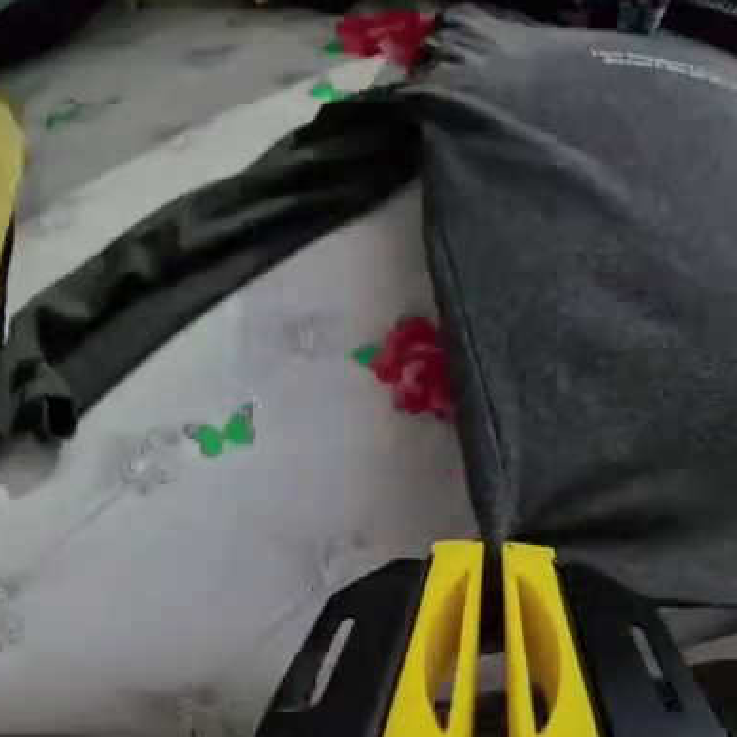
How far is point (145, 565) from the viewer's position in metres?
0.264

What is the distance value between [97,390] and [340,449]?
0.158 metres

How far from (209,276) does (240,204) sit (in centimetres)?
5.6

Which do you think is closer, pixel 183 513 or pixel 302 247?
pixel 183 513

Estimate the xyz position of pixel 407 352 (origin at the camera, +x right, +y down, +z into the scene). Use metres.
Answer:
(0.024, -0.010, 0.339)

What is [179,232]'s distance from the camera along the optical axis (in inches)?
14.10

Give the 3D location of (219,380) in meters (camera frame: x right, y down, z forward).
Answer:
(-0.089, 0.004, 0.325)

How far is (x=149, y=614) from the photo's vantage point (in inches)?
9.95

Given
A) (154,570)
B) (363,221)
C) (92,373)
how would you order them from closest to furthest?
(154,570)
(92,373)
(363,221)

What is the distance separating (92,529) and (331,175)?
0.275 m

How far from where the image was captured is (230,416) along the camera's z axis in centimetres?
31.2

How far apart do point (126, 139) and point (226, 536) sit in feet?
1.212

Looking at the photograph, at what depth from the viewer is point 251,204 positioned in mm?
381

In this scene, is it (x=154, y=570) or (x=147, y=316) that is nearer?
(x=154, y=570)

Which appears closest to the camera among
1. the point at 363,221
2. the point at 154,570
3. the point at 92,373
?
the point at 154,570

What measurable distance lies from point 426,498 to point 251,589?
105 millimetres

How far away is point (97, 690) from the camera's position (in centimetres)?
24.0

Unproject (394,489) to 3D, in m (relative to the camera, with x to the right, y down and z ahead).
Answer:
(0.013, 0.064, 0.288)

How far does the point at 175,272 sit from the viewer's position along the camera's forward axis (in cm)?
36.1

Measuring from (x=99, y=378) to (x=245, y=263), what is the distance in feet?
0.390

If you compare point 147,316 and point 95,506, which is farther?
point 147,316

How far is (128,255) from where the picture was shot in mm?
350

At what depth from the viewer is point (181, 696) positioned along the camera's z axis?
0.791 feet
